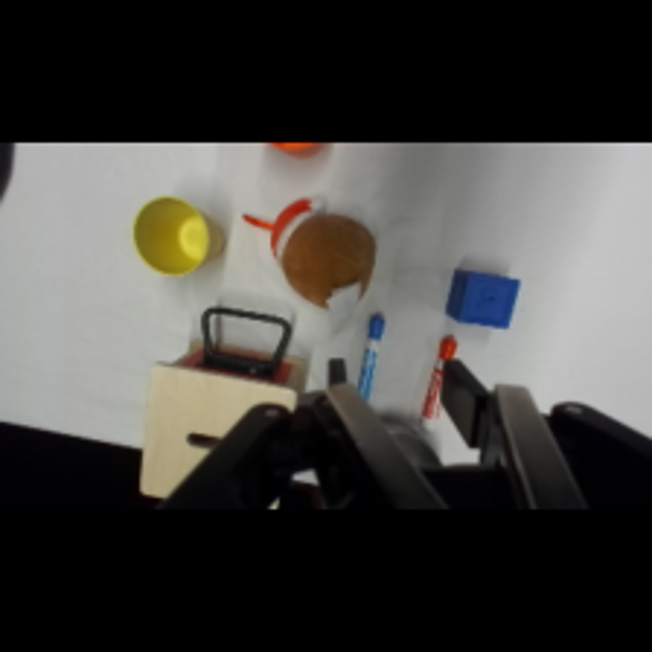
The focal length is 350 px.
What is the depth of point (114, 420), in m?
0.487
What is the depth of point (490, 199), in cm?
40.4
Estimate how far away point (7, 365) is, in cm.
47.9
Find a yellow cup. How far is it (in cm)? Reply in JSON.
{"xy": [170, 234], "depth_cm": 41.1}
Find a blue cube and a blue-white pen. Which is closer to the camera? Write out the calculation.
Blue cube: at (484, 301), depth ~ 37.3 cm
Blue-white pen: at (376, 327), depth ~ 42.6 cm
Compare the depths: 37.3 < 42.6
Closer: blue cube
